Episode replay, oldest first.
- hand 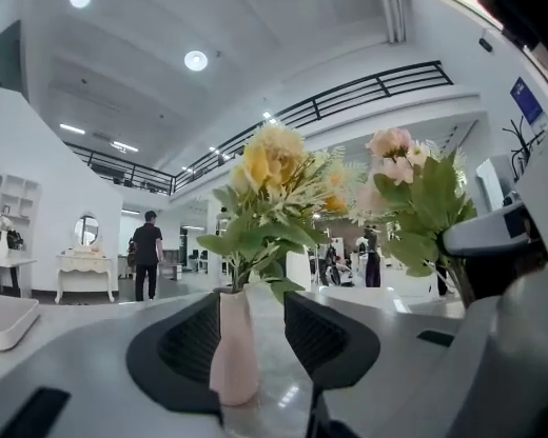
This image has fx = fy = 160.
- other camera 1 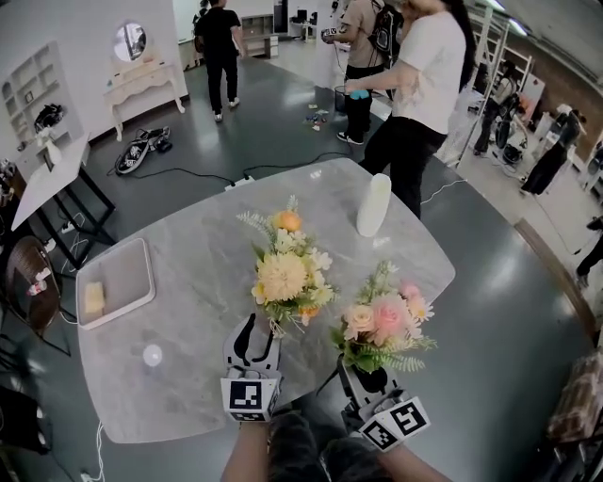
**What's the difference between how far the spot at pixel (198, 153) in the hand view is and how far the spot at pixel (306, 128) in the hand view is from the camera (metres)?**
3.70

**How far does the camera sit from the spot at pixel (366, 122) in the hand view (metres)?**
1.95

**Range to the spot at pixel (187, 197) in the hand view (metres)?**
3.84

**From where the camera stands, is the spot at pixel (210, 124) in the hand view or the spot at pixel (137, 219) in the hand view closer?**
spot at pixel (137, 219) in the hand view

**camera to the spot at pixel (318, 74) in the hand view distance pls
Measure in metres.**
2.83

